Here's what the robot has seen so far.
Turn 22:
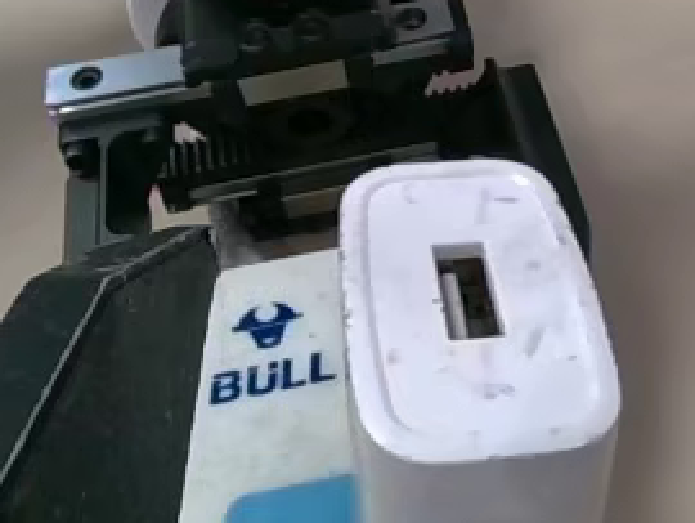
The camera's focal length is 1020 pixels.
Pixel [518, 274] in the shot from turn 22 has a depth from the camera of 119 mm.
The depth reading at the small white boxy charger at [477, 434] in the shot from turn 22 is 106 mm.
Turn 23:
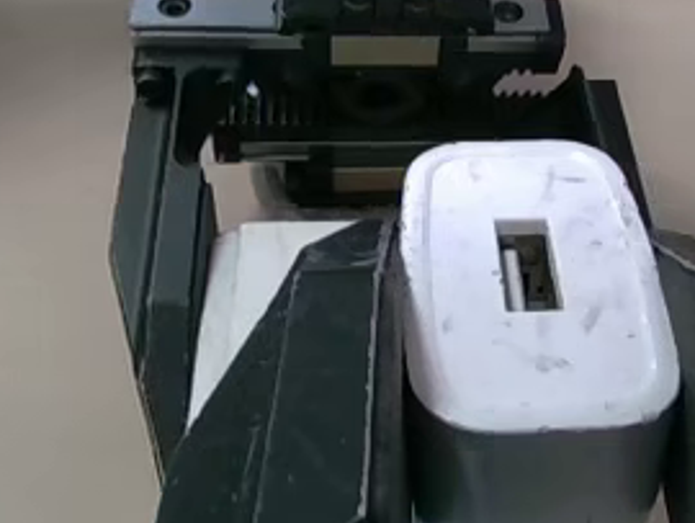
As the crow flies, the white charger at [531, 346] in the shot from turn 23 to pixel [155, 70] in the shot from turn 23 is 113 mm.
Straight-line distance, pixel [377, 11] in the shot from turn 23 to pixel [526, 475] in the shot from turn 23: 104 mm.
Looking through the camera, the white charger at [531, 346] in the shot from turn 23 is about 83 mm away.
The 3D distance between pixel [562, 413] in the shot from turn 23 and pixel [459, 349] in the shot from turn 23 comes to 10 mm.
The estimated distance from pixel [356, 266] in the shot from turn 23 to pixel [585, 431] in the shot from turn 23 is 22 mm.
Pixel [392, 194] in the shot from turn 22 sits 129 mm from the camera.
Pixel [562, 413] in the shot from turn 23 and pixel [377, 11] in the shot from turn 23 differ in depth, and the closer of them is pixel [562, 413] in the shot from turn 23.
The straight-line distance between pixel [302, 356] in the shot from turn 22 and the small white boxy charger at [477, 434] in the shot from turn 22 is 67 mm.
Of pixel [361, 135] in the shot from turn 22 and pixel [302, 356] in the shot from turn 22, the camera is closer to pixel [302, 356] in the shot from turn 22.
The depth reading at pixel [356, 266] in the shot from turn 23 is 84 mm.
